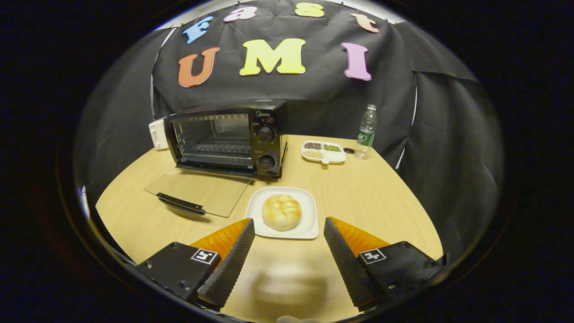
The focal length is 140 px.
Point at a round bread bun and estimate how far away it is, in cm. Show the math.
Pixel: (281, 211)
Endpoints: (262, 212), (302, 212)
Size in the image = 302 - 262 = 40 px
Actual size ≈ 7.5 cm
Depth = focal length * actual size / size in the image = 140 * 7.5 / 40 = 26.2 cm
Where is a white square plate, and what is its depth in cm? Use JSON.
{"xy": [307, 229], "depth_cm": 25.4}
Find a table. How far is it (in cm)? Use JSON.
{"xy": [381, 202], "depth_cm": 30.6}
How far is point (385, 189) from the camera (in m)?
0.346
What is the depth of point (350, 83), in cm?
59.1
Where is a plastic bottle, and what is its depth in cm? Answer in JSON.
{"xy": [366, 132], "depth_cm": 44.2}
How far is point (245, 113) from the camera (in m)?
0.286
